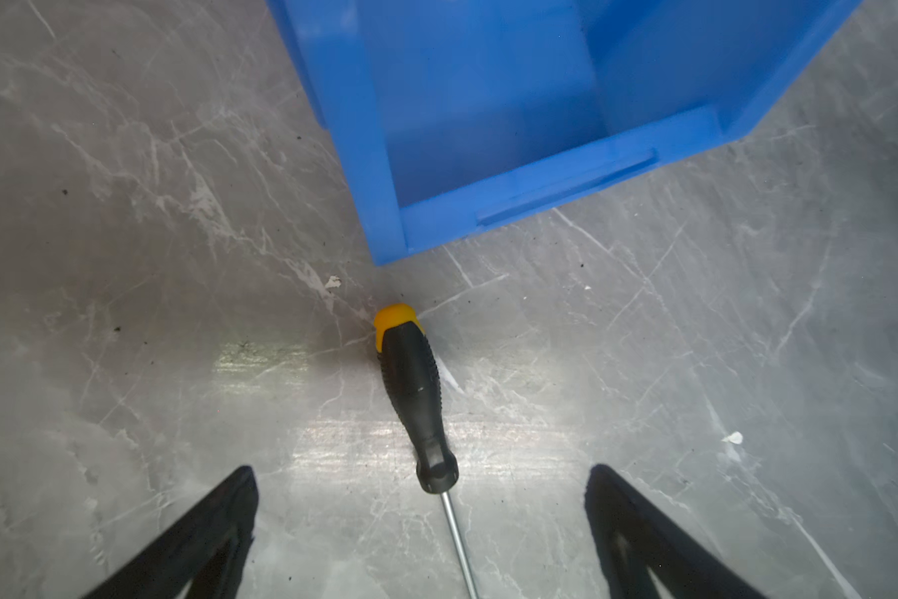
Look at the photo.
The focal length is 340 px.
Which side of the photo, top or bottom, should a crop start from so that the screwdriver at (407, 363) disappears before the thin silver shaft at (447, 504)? Top.
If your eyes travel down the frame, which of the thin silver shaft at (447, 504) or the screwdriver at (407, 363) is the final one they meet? The thin silver shaft.
